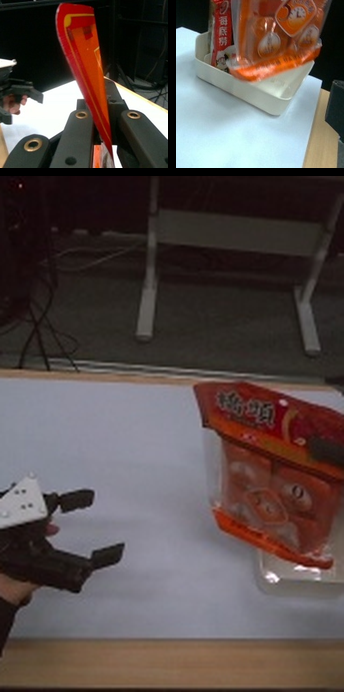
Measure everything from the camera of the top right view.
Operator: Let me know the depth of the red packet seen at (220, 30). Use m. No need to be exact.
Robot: 0.35 m
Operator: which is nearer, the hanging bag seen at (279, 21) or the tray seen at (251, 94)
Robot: the hanging bag
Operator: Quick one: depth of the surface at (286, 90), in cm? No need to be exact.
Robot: 46 cm
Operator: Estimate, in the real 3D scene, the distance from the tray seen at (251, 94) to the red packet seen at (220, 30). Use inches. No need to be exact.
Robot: 5 in
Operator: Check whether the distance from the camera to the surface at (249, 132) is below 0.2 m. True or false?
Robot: false
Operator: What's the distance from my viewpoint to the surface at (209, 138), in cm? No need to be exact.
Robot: 29 cm
